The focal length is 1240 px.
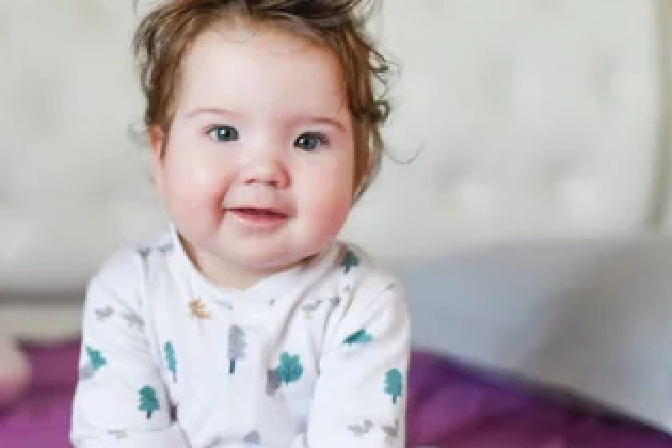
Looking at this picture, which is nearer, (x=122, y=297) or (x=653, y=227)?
(x=122, y=297)

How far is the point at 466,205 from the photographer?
2241 millimetres

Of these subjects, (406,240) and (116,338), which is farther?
(406,240)

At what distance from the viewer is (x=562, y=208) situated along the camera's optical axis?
2.25m

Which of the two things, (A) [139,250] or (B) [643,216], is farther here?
(B) [643,216]

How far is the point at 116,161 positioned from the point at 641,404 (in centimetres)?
105

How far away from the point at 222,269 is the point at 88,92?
108cm

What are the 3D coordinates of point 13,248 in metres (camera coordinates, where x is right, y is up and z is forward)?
(-0.56, -0.04, 2.11)

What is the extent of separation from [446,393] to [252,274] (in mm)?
687

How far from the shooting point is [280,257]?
103cm

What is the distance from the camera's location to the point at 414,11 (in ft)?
7.22

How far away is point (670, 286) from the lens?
148 cm

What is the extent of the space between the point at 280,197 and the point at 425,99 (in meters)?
1.20

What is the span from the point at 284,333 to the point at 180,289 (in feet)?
0.34

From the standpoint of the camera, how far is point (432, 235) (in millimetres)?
2213

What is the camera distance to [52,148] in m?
2.10

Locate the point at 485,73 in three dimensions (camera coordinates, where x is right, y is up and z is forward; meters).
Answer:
(0.26, 0.26, 2.22)

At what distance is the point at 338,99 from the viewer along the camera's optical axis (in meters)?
1.03

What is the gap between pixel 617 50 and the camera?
88.5 inches

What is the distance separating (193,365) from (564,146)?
128 cm

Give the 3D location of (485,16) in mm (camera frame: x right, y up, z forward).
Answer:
(259, 363, 2217)
